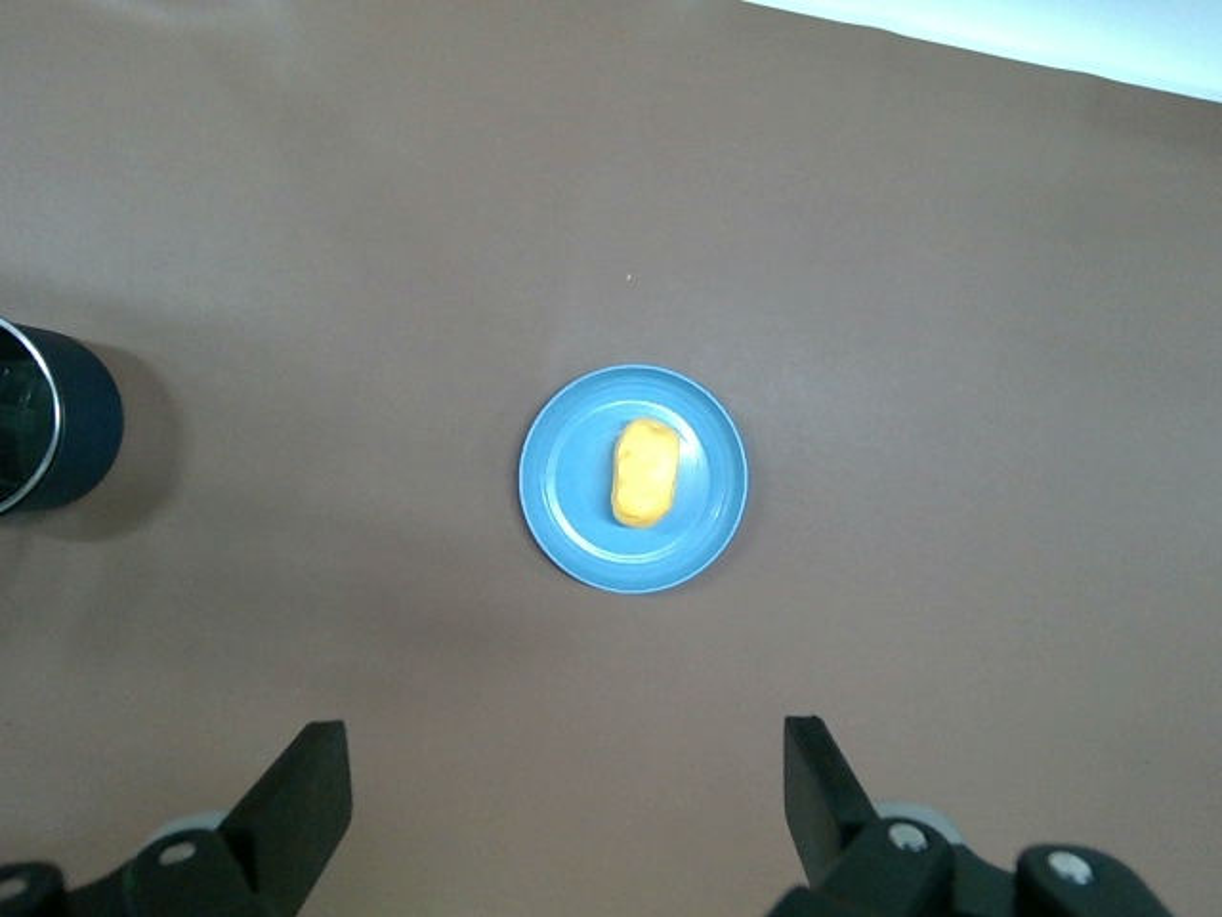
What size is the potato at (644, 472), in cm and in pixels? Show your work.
Actual span ≈ 9.4 cm
Edge pixels: (637, 528), (652, 418)
Span in pixels = √((652 − 637)² + (528 − 418)²) = 111 px
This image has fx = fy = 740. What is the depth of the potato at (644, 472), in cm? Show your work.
Distance from the camera = focal length × actual span ÷ span in pixels = 740 × 9.4 ÷ 111 = 62.7 cm
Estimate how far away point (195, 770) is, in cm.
66.1
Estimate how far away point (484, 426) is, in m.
0.656
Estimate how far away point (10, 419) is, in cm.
61.3
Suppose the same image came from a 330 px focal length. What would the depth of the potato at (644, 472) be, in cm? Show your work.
Distance from the camera = focal length × actual span ÷ span in pixels = 330 × 9.4 ÷ 111 = 27.9 cm
